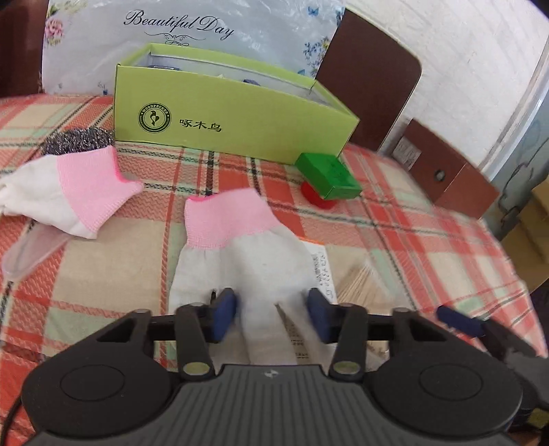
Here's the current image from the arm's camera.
measured depth of the open light green shoe box seen at (226, 117): 248 mm
depth offset pixel (397, 144) relative to pixel (450, 322): 328 mm
measured depth of the pink cuff seen at (226, 220): 189 mm
the steel scourer seen at (77, 142) to the open light green shoe box seen at (226, 117) straight line: 154 mm
real distance pixel (81, 304) to pixel (450, 322): 314 mm
